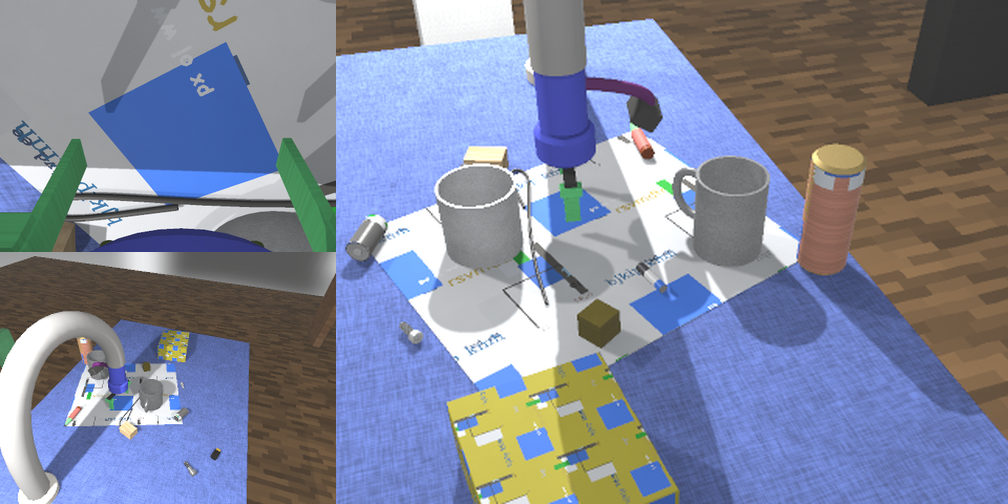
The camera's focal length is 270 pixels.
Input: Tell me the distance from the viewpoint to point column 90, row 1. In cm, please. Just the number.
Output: 10.3
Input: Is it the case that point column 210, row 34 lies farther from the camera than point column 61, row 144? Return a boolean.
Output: False
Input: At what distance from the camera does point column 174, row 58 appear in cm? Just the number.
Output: 11.4
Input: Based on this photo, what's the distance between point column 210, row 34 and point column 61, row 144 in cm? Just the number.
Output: 9.5
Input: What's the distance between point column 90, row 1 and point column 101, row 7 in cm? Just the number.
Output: 0.5
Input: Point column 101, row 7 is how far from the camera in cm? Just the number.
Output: 10.4
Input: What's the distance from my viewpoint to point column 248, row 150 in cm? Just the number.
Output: 13.8
